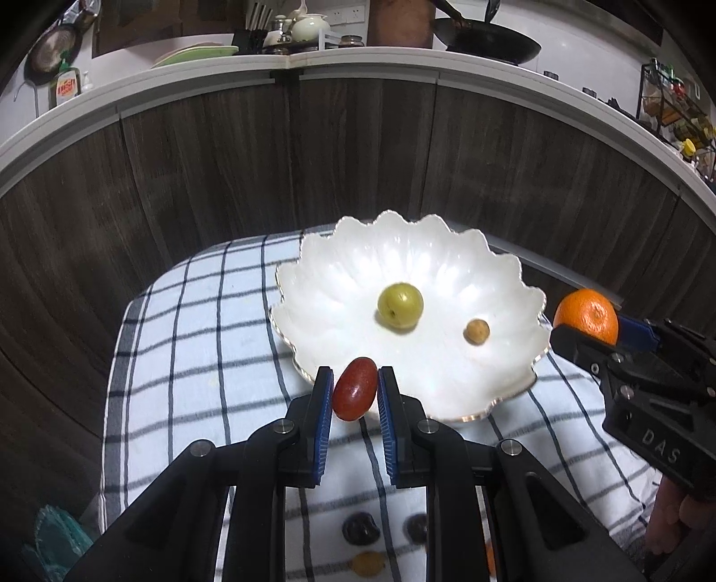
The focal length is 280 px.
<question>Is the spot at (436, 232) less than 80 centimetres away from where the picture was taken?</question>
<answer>yes</answer>
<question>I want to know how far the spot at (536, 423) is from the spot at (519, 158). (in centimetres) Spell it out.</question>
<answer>forty-eight centimetres</answer>
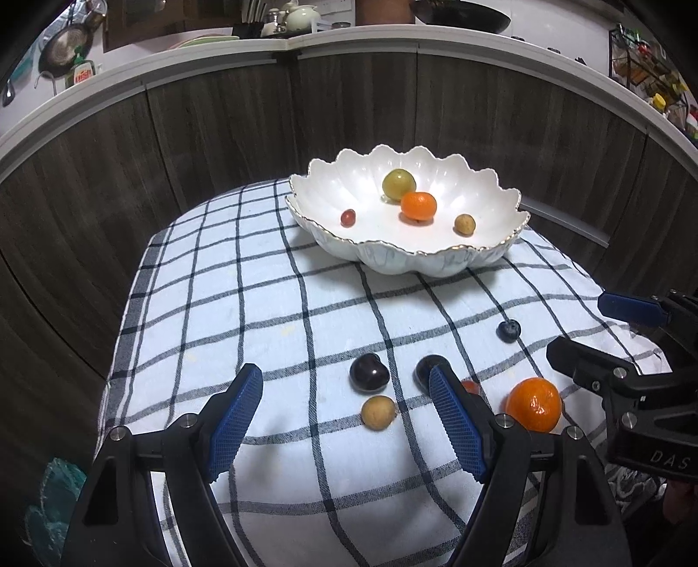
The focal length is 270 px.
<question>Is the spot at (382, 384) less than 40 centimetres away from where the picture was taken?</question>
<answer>yes</answer>
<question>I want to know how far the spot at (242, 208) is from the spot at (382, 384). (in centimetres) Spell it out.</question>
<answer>thirty-five centimetres</answer>
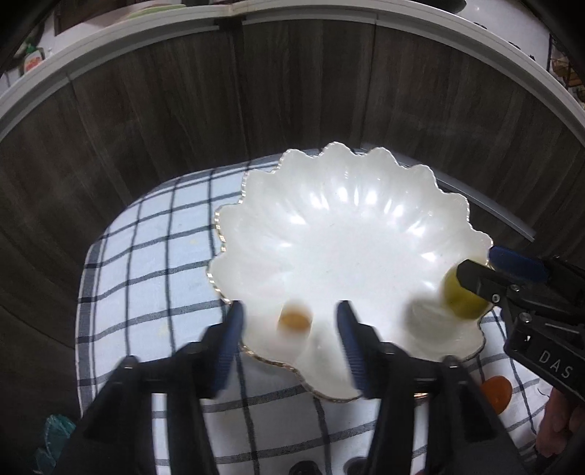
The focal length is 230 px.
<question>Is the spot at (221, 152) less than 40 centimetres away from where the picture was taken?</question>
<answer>no</answer>
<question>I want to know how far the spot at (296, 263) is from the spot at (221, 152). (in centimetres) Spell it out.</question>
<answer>fifty-five centimetres</answer>
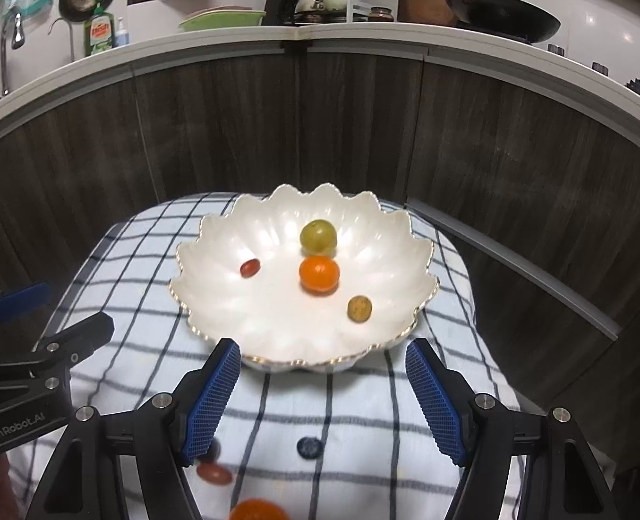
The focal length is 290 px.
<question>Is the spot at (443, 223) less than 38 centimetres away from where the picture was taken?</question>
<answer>no</answer>
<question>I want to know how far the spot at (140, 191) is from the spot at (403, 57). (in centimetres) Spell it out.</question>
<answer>sixty-four centimetres</answer>
